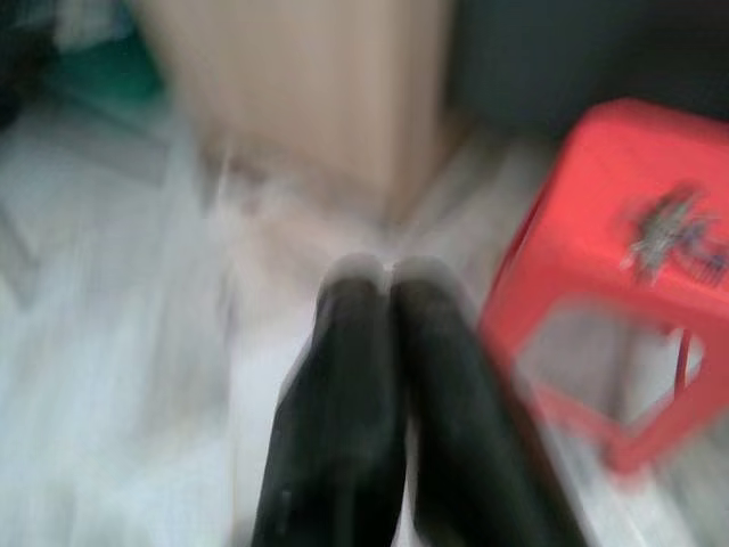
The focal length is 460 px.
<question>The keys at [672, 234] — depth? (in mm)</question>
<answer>Somewhere near 480 millimeters.</answer>
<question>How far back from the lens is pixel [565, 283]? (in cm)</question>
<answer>That's 46.8 centimeters.</answer>
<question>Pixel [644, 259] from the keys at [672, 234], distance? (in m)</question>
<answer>Close to 0.050 meters.</answer>
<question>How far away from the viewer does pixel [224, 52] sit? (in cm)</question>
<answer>Depth: 87.5 centimeters.</answer>
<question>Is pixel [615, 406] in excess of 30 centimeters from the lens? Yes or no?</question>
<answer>yes</answer>
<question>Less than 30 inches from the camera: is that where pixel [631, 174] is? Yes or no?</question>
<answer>yes</answer>
